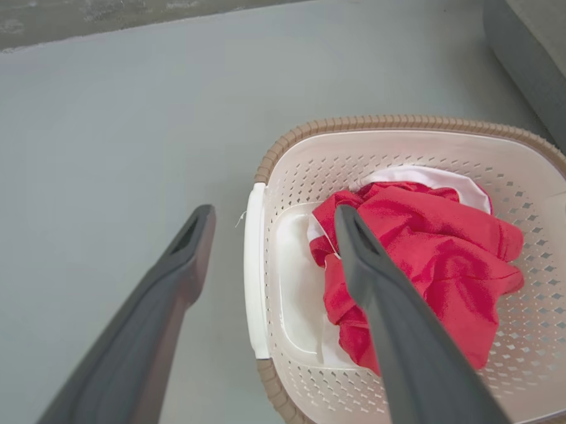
(1) I want to know how far the spot at <365, 251> is from the spot at <113, 232>. [inches] Roughly is fine. Just the number.
Solution: 12
(2) which one closer to camera, the spot at <529, 343> or the spot at <113, 232>?
Solution: spot at <529, 343>
(3) please estimate depth for the spot at <282, 254>
[inches] Roughly is fine. Just the number.
Solution: 12
(4) Estimate the distance between the camera and the spot at <365, 251>. [inches] Roughly is fine. Just the number.
Solution: 3
(5) Kindly provide the distance between the spot at <80, 101> and the spot at <300, 281>. [inches] Roughly is fine. Just the number.
Solution: 13
(6) distance from the spot at <529, 343> to the spot at <223, 373>, in inches? Roughly is fine. Just the number.
Solution: 10
(7) what depth is the spot at <223, 373> at
[inches] Roughly is fine. Just the number.
Solution: 12
(8) Work out how far the spot at <80, 101> is from the camera's viewpoint. [inches] Roughly is fine. Just the number.
Solution: 13
